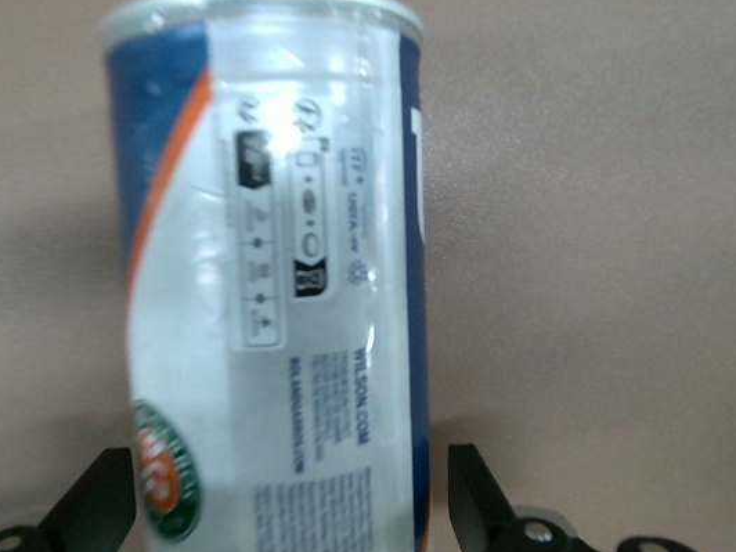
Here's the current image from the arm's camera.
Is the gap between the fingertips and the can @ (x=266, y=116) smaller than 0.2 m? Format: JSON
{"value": true}
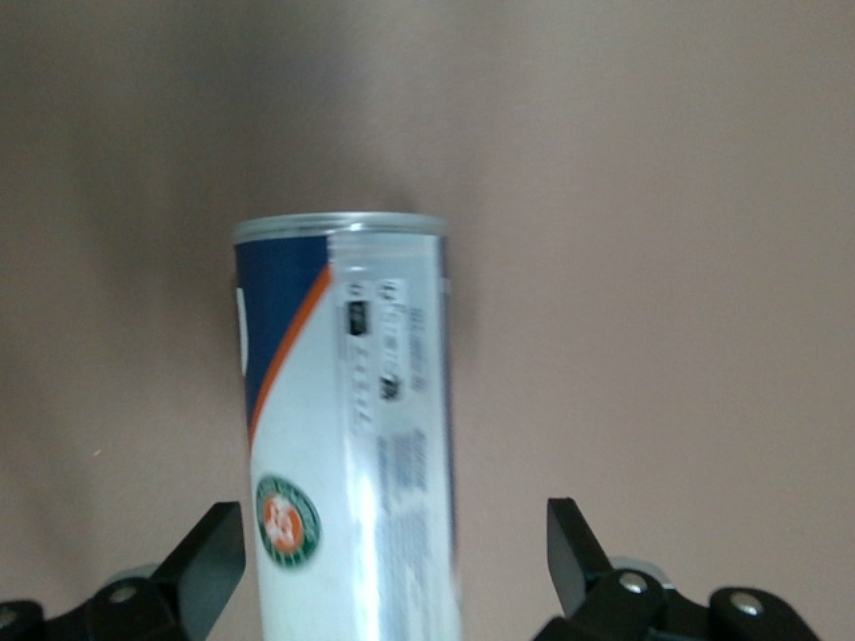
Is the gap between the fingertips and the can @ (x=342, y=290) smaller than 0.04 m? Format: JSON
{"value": false}
